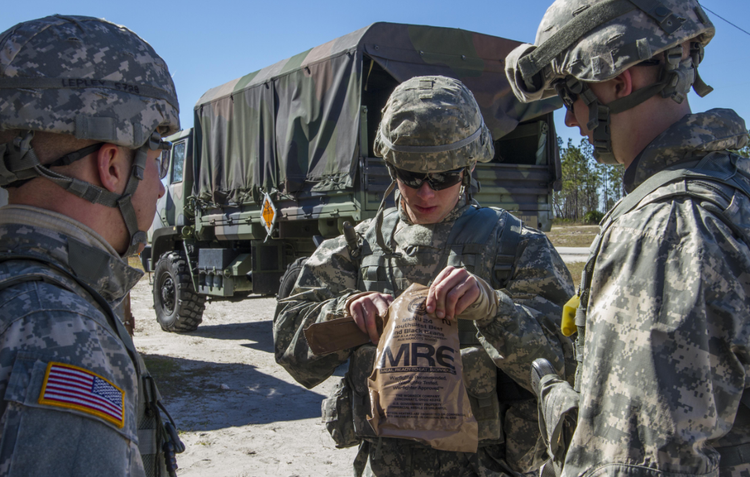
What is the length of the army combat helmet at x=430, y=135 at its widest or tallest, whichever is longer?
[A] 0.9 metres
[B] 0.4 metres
[B] 0.4 metres

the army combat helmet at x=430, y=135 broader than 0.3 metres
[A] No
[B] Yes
[A] No

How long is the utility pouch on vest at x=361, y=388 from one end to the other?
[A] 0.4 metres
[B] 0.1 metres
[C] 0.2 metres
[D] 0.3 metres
[C] 0.2 metres

